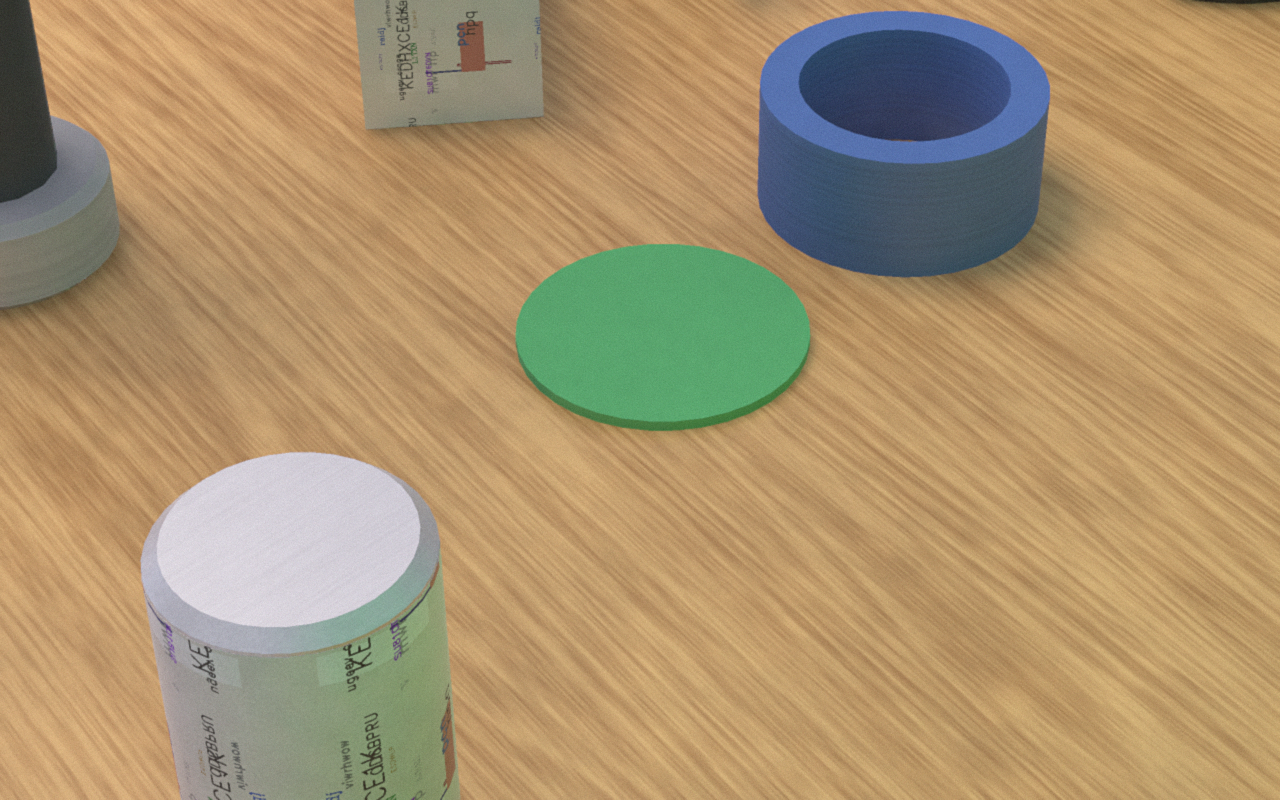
What distance separates the coaster near x=662, y=337 from the camera?
1) 873 mm
2) 502 mm

1

Quick one: the spot at x=286, y=764 or the spot at x=369, y=115, which is farther out from the camera?
1) the spot at x=286, y=764
2) the spot at x=369, y=115

2

What depth would a depth sensor at the camera report for the spot at x=439, y=439?
1) 838 mm
2) 437 mm
3) 228 mm

1

Could you estimate how far the spot at x=993, y=462 is from the camera?
1) 1253 mm
2) 1900 mm
3) 2882 mm
4) 826 mm

4

Give the depth of the spot at x=1221, y=562 relative to the camera.
1) 1444 mm
2) 788 mm
3) 2649 mm
4) 429 mm

2

From this vantage point, how far off is the spot at x=935, y=83?
1) 956 mm
2) 443 mm

1

Please estimate how far the spot at x=369, y=115 lies from the coaster near x=662, y=337.
1) 177 mm
2) 342 mm

1

